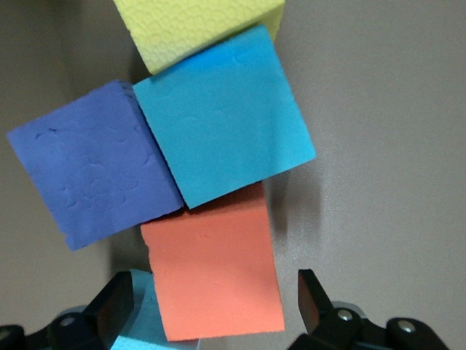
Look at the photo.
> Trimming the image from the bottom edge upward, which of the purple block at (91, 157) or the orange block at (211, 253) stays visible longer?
The purple block.
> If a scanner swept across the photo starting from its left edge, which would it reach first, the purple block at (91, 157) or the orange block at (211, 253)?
The purple block.
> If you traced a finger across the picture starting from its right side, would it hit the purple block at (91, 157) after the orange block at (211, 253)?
Yes.
